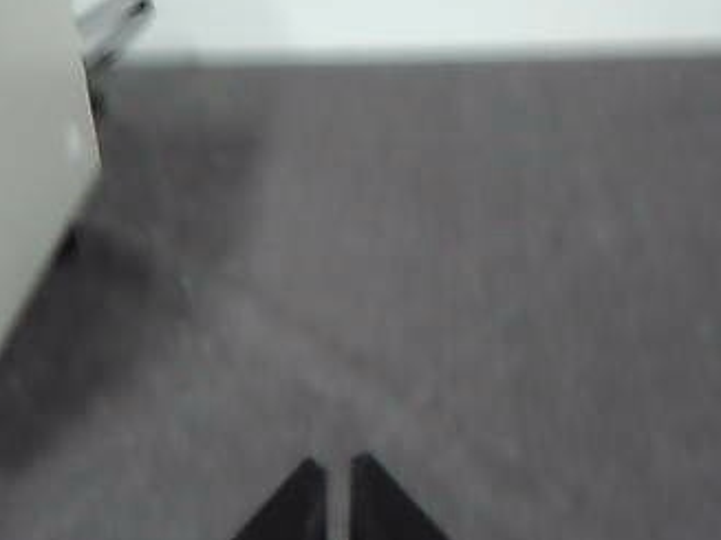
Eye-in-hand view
From where this photo was taken, how far away is the spot at pixel x=316, y=386?
[1] 0.586 m
[2] 0.363 m
Answer: [2]
Does the spot at pixel x=697, y=452 lie farther from the camera than the spot at pixel x=78, y=135?
[1] Yes
[2] No
Answer: [2]
Depth reading at the spot at pixel x=680, y=527?
[1] 0.300 m
[2] 0.455 m
Answer: [1]
Tell me: the spot at pixel x=369, y=203 or the spot at pixel x=625, y=106, which is nearer the camera?
[1] the spot at pixel x=625, y=106
[2] the spot at pixel x=369, y=203
Answer: [2]
Camera distance of the spot at pixel x=276, y=214?
[1] 0.483 m
[2] 0.837 m
Answer: [1]
